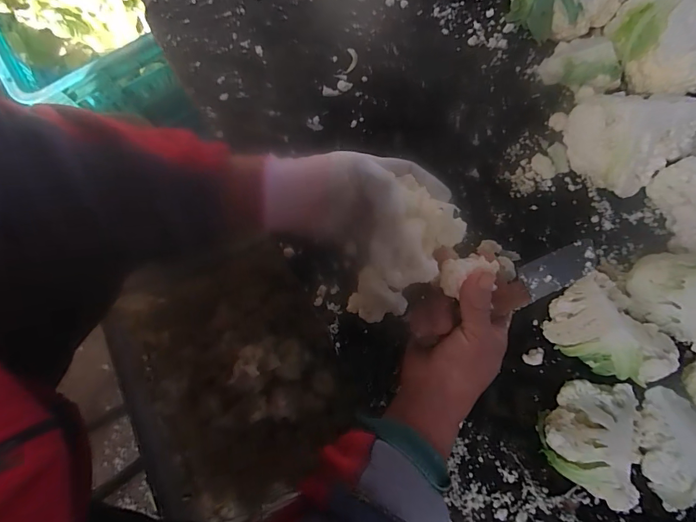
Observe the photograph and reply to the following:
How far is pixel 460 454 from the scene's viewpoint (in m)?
0.388

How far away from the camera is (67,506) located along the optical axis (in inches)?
9.15

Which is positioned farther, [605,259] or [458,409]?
[605,259]

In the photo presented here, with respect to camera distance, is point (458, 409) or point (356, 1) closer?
point (458, 409)

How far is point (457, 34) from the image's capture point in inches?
18.80

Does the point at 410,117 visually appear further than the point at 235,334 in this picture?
No

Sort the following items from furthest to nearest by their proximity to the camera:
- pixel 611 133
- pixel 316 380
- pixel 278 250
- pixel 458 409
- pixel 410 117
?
pixel 278 250 > pixel 316 380 > pixel 410 117 > pixel 611 133 > pixel 458 409

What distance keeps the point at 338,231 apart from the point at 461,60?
280 mm

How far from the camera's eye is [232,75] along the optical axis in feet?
1.588

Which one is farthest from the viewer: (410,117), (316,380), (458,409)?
(316,380)

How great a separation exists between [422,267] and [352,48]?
0.313 meters

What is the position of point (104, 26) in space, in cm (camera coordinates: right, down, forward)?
(-43.8, -42.3, 72.4)

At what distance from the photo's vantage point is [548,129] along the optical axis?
0.441m

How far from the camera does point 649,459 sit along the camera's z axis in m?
0.348

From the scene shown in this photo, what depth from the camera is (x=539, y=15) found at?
430mm

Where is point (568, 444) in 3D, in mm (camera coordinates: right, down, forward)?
(181, 151, 328)

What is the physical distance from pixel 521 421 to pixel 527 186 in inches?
9.48

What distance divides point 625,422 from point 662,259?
0.498 ft

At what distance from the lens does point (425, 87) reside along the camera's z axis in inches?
18.35

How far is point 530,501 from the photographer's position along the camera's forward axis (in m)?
0.376

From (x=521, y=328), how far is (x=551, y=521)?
178mm

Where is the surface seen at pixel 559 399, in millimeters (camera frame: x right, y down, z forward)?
(192, 126, 362)

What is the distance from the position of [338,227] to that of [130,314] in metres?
0.375
